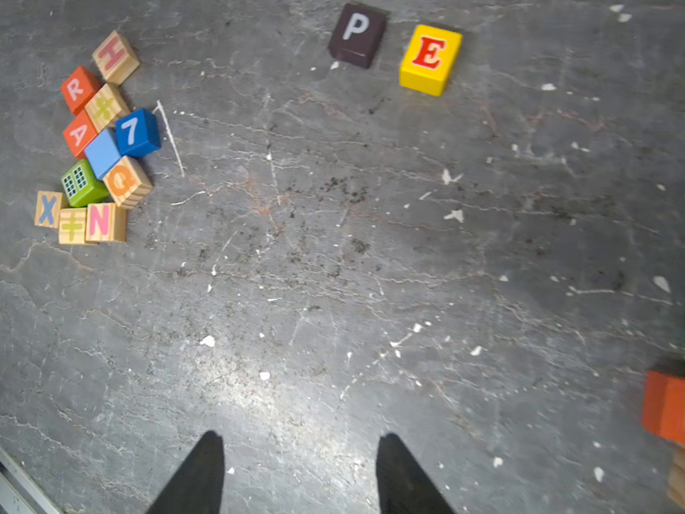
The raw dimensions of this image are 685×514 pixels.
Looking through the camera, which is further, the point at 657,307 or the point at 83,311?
the point at 83,311

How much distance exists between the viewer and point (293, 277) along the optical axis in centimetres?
24.4

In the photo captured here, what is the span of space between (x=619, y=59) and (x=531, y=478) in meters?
0.236

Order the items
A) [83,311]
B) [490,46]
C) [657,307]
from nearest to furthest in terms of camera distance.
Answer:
[657,307] → [490,46] → [83,311]

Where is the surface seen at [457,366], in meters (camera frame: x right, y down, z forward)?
(0.071, 0.064, 0.223)

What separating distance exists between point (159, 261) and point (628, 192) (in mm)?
321

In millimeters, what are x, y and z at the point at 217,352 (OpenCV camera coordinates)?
(-98, 69, 251)

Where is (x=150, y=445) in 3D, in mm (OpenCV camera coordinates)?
(-156, 143, 256)

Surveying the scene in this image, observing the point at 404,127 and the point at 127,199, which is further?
the point at 127,199

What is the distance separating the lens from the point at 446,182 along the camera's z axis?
0.230m

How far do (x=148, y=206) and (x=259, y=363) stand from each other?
15.6 centimetres

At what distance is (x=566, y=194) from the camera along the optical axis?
218mm

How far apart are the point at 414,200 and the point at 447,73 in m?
0.076

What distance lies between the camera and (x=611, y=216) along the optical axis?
0.214 m

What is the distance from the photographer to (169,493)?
6.7 cm

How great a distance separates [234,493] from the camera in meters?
0.243

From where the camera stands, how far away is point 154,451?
25.6 cm

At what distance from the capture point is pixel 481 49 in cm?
23.1

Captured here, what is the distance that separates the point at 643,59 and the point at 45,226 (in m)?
0.448

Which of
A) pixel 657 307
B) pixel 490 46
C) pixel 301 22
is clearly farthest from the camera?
pixel 301 22

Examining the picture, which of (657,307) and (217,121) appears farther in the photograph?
(217,121)

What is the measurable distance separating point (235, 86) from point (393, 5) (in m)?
0.128

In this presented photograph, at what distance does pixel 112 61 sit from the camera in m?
0.266
